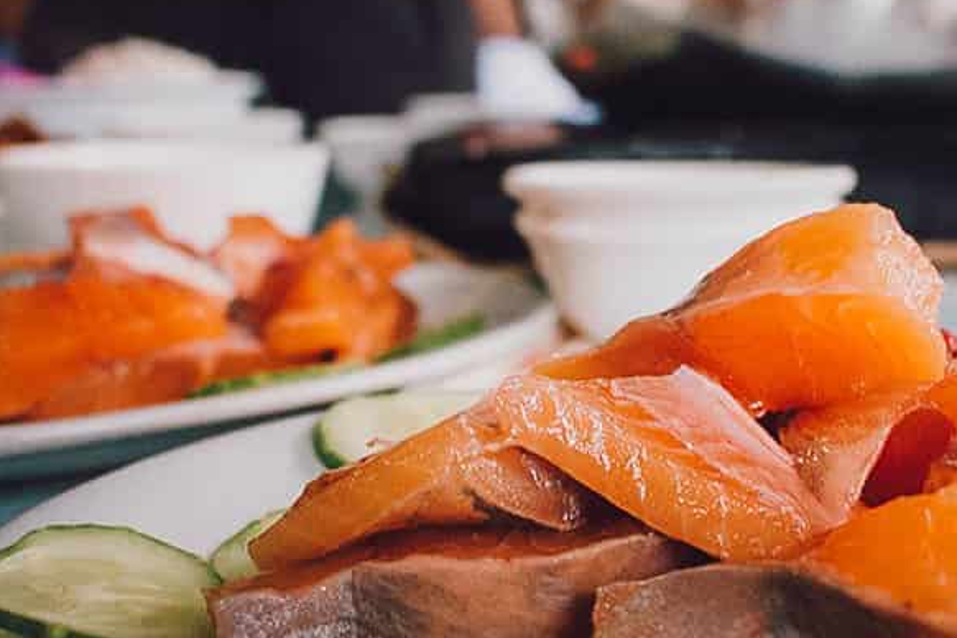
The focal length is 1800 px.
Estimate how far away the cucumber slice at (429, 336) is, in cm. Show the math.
Edge pixels: (383, 356), (486, 320)
Physical size ≈ 3.2 cm
Size in pixels = √((486 - 383)² + (356 - 320)²) = 109 px
Depth = focal length × physical size / size in pixels = 1800 × 3.2 / 109 = 52.8 cm
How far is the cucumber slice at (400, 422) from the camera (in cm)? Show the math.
Edge pixels: (318, 460), (481, 390)
Physical size ≈ 4.0 cm
Size in pixels = √((481 - 318)² + (460 - 390)²) = 177 px
Depth = focal length × physical size / size in pixels = 1800 × 4.0 / 177 = 40.7 cm
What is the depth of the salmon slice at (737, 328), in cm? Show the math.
Edge pixels: (546, 371), (942, 283)
Physical size ≈ 7.8 cm
Size in pixels = √((942 - 546)² + (371 - 283)²) = 406 px
Depth = focal length × physical size / size in pixels = 1800 × 7.8 / 406 = 34.6 cm
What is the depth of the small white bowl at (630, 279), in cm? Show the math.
Edge pixels: (520, 226), (770, 226)
Physical size ≈ 7.5 cm
Size in pixels = 770 - 520 = 250 px
Depth = focal length × physical size / size in pixels = 1800 × 7.5 / 250 = 54.0 cm
